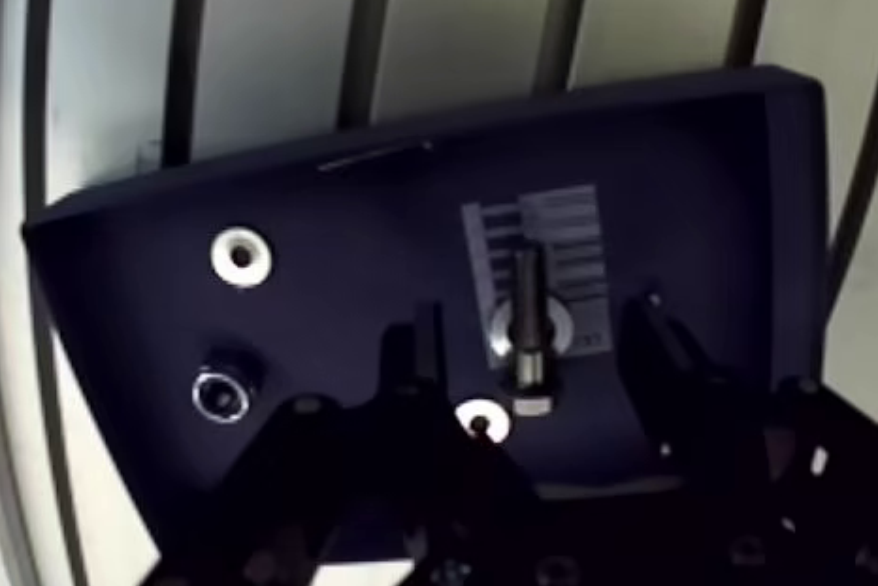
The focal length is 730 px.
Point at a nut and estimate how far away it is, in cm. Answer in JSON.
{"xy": [219, 394], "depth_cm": 21.2}
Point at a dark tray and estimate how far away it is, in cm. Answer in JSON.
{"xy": [688, 176], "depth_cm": 18.2}
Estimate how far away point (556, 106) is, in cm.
16.5
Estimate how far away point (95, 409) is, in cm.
19.8
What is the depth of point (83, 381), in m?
0.20
